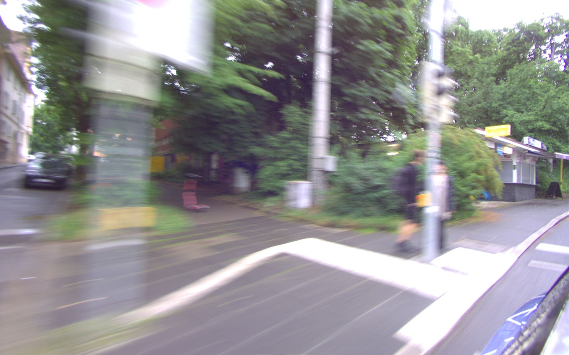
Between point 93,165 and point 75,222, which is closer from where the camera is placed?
point 75,222

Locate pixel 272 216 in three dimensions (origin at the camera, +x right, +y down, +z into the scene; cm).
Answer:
(-24, 125, 892)

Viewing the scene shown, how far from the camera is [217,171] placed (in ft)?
72.7

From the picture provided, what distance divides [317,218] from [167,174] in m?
23.0

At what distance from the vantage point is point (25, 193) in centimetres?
1219

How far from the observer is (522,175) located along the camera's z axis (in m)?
16.7

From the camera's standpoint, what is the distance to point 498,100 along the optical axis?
1984 cm

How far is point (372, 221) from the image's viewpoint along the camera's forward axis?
24.2 ft

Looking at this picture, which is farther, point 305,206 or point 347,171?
point 305,206

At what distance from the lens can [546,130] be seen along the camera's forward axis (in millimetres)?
17943

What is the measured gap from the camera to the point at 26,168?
14.4 m

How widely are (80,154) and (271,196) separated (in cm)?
635

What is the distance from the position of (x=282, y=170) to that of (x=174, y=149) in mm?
5289

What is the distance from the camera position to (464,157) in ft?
29.5

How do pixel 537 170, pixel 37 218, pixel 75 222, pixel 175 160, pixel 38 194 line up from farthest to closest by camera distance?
pixel 175 160 → pixel 537 170 → pixel 38 194 → pixel 37 218 → pixel 75 222

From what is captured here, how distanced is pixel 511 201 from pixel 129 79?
18.8 m

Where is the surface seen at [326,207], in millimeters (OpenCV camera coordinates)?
(1254, 887, 8147)

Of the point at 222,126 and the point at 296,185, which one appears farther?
the point at 222,126

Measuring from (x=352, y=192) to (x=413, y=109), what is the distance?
13.9 meters

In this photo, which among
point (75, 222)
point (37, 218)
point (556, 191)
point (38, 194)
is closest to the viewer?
point (75, 222)

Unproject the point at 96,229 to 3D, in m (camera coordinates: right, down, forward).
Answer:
(-3.98, 1.15, 6.34)

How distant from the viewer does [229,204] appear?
38.9ft

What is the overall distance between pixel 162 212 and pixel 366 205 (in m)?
5.39
